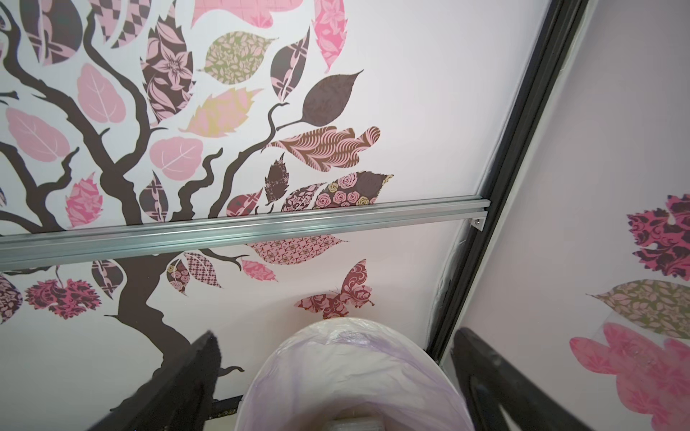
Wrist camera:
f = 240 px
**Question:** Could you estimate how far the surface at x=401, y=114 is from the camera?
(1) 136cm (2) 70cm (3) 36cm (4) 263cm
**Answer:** 3

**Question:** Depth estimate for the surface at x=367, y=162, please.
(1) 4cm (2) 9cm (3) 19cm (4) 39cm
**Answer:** 4

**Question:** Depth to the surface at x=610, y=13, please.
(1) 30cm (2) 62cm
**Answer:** 1

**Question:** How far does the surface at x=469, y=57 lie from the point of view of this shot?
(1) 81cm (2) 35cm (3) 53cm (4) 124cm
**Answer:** 2

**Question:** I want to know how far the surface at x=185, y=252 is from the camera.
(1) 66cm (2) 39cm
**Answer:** 2

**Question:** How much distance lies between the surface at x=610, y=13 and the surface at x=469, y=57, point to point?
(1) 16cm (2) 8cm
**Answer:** 1

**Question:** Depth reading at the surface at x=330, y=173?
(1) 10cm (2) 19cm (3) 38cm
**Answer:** 3

